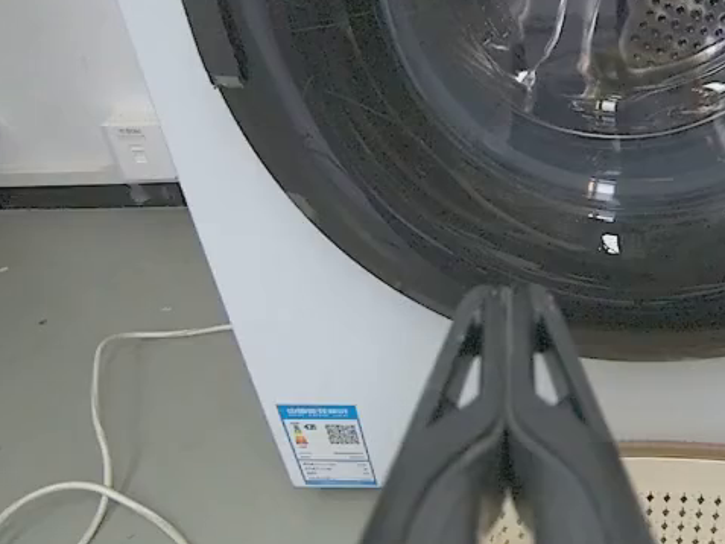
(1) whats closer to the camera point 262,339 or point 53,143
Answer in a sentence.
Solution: Pretty sure it's point 262,339.
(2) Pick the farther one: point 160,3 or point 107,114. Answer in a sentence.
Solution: Point 107,114 is further.
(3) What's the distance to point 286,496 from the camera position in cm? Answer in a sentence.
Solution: I'd say 75.7 cm.
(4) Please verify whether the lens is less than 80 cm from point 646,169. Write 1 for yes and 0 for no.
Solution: 1
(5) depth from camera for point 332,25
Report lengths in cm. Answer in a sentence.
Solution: The camera is 42.7 cm from point 332,25.
